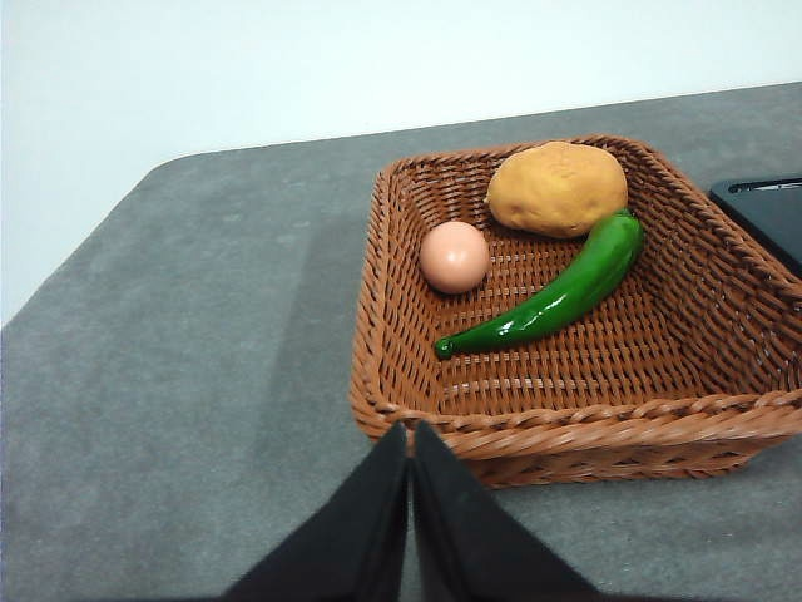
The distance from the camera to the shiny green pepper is 32.6 cm.
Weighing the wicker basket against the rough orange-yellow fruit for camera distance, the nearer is the wicker basket.
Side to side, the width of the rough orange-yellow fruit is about 9.0 cm.
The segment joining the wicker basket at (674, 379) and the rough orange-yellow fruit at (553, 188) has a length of 14.5 cm.
